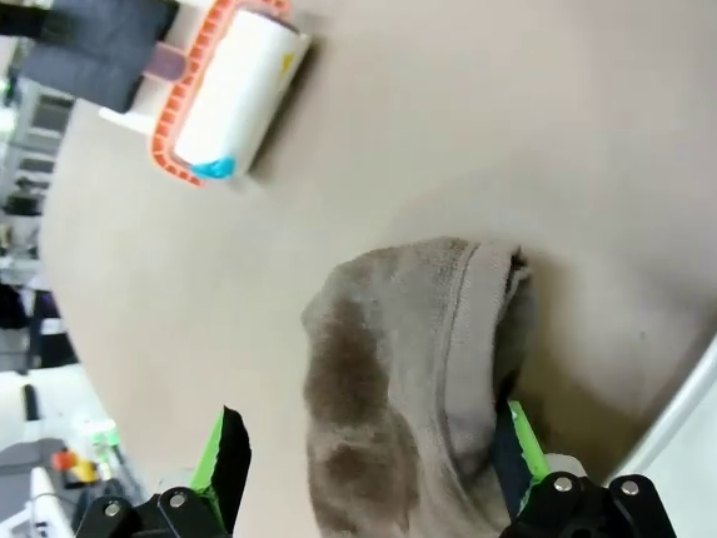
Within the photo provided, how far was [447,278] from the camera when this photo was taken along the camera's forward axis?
16.8 cm

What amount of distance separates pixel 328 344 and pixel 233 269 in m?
0.138

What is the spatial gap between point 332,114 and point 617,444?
9.66 inches

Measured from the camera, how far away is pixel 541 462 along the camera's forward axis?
105mm

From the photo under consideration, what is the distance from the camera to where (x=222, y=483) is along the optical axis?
0.375 ft

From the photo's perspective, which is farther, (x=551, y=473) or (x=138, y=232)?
(x=138, y=232)

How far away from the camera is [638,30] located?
172 mm

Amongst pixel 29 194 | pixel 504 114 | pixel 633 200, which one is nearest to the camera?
pixel 633 200

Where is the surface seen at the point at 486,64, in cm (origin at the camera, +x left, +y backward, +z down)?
(-6.8, -22.0, -10.8)

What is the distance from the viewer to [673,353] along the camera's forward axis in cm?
16.3

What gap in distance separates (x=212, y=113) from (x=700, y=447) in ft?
1.048

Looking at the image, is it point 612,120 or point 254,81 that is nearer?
point 612,120

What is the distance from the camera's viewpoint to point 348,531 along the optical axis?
22.2 cm

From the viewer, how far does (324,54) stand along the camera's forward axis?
0.286 meters

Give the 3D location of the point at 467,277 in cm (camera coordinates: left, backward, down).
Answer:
(-3.9, -16.1, 0.3)

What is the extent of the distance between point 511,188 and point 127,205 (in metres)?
0.385

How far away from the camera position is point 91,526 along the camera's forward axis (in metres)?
0.083

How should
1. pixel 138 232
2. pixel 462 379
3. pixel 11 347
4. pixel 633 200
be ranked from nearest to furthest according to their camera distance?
pixel 462 379 < pixel 633 200 < pixel 138 232 < pixel 11 347

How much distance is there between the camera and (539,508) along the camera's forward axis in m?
0.084

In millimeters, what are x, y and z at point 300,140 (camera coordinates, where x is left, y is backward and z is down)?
(38, -293, -85)

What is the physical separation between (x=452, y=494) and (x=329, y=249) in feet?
0.521

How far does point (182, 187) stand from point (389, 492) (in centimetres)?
29.7

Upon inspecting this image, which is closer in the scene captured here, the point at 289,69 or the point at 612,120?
the point at 612,120
